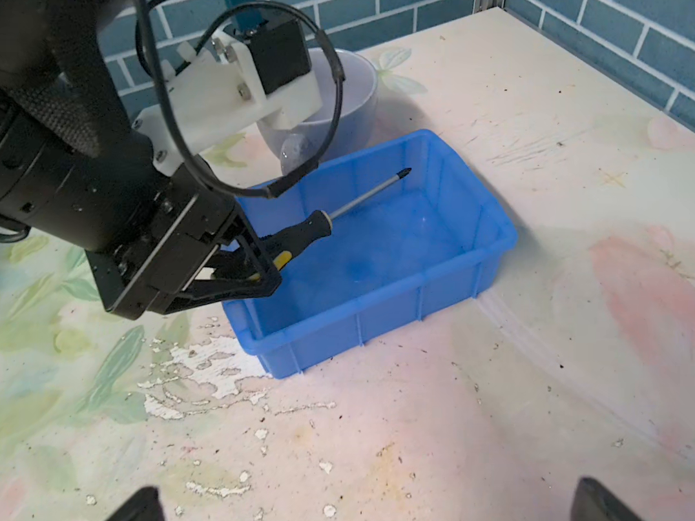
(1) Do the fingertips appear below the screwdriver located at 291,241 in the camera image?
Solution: yes
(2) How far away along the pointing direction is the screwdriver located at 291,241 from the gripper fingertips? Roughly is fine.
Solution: 0.19 m
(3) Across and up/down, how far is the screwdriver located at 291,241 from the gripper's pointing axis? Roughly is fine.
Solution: left by 0.04 m, then down by 0.03 m
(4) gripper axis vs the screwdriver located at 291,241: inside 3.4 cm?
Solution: no
